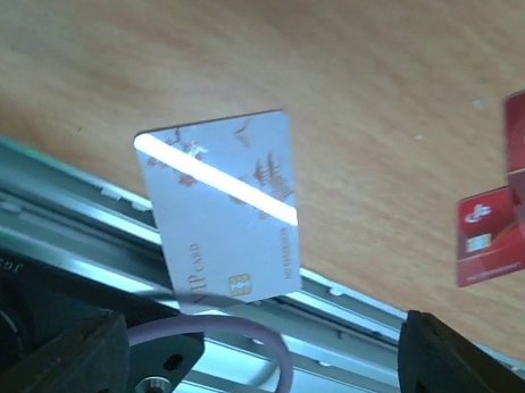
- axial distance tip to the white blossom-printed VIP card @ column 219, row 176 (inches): 3.1
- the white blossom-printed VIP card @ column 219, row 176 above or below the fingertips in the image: above
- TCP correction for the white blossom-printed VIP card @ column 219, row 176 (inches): left: 0.7 / up: 0.0
